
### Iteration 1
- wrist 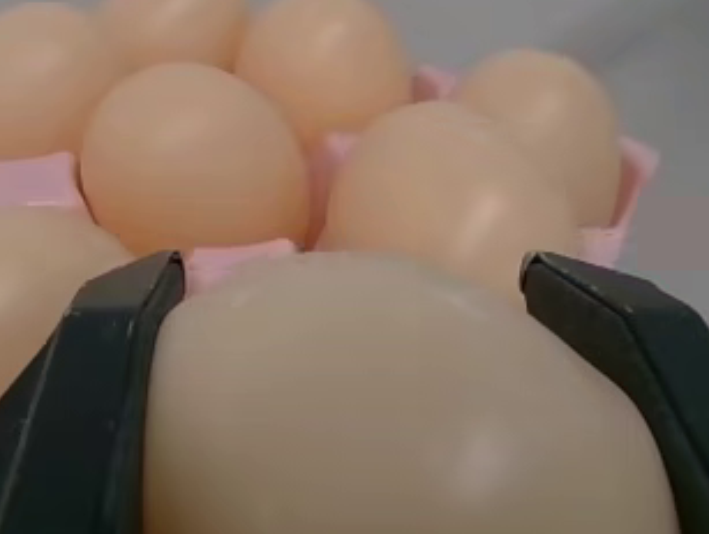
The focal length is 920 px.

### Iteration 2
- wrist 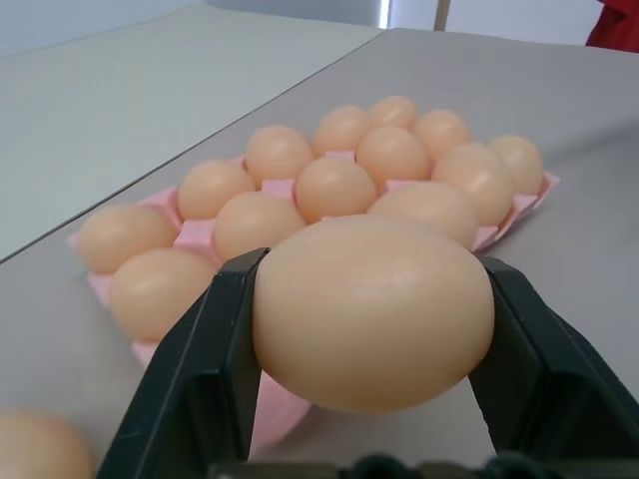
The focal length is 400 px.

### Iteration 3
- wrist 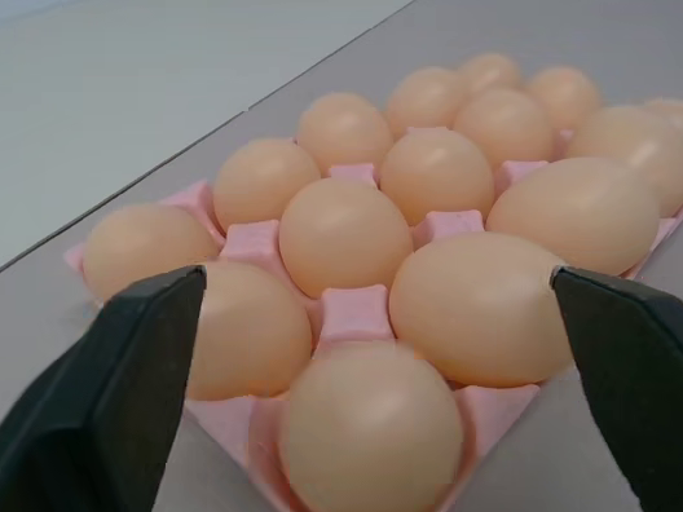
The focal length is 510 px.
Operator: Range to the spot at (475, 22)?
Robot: 471 millimetres
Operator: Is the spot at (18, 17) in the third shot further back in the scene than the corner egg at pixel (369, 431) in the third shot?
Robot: yes
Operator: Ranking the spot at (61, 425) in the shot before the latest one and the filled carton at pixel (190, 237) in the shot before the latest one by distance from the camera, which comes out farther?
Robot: the filled carton at pixel (190, 237) in the shot before the latest one
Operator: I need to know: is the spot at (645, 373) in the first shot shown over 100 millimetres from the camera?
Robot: no
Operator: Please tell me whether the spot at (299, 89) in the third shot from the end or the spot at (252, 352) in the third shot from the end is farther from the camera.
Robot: the spot at (299, 89) in the third shot from the end
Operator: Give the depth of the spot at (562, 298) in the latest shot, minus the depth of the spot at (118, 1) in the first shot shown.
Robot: -96 millimetres
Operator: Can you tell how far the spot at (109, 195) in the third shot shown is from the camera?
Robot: 235 millimetres
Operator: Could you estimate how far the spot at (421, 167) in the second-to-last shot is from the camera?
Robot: 211 millimetres
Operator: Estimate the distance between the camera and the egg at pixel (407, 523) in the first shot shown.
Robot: 65 millimetres
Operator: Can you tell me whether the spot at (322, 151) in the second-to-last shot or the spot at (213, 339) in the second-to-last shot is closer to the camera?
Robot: the spot at (213, 339) in the second-to-last shot
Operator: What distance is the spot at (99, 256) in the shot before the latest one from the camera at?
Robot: 157 millimetres
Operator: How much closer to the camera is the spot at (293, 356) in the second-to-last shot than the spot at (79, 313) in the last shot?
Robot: 104 millimetres
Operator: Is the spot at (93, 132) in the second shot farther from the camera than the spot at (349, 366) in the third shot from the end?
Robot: yes
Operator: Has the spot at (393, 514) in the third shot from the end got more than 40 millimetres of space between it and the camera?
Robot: yes
